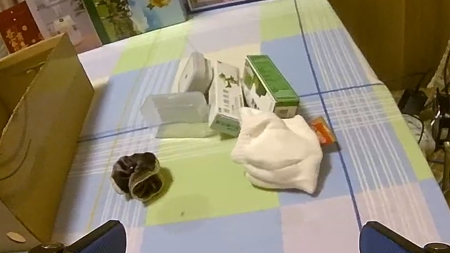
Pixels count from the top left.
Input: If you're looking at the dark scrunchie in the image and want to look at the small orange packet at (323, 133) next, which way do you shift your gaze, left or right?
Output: right
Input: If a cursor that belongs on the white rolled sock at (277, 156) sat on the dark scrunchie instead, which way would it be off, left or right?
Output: left
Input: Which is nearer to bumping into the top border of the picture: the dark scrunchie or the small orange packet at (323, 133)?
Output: the small orange packet
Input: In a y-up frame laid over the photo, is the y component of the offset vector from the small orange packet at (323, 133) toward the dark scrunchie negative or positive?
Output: negative
